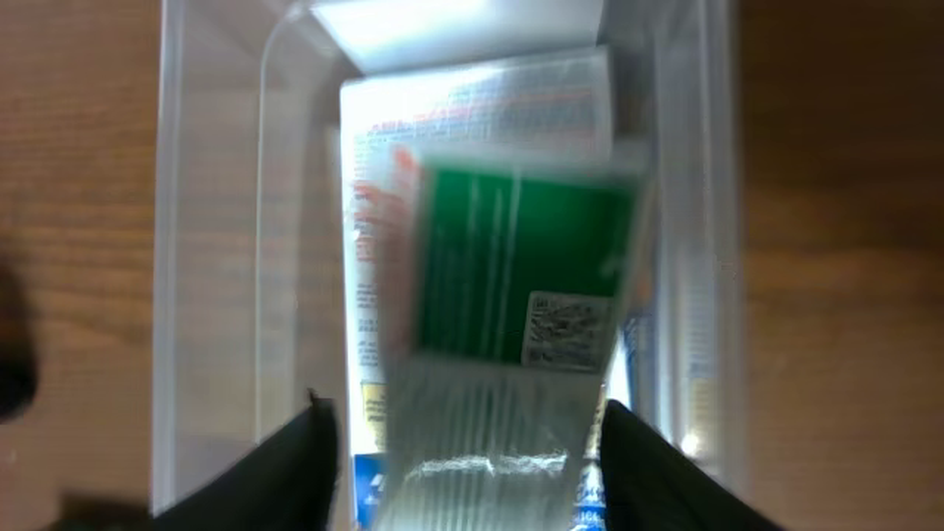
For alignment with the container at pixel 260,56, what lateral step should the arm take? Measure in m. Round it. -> 0.10 m to the left
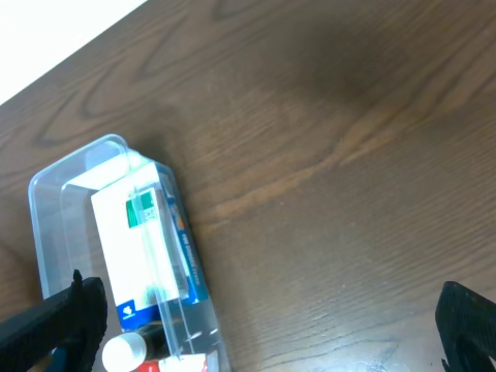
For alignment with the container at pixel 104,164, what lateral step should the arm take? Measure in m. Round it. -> 0.19 m to the left
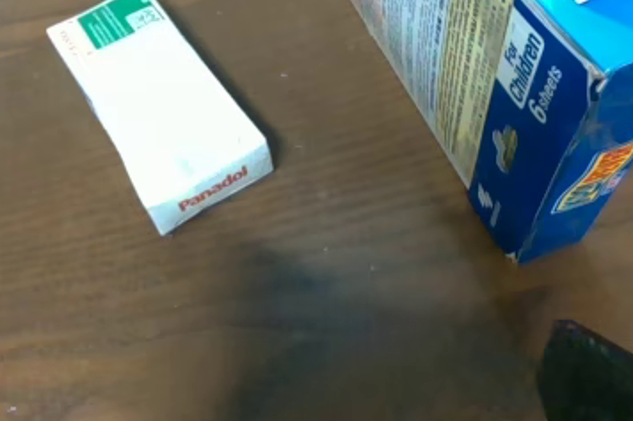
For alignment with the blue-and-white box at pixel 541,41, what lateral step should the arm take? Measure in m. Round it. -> 0.06 m to the right
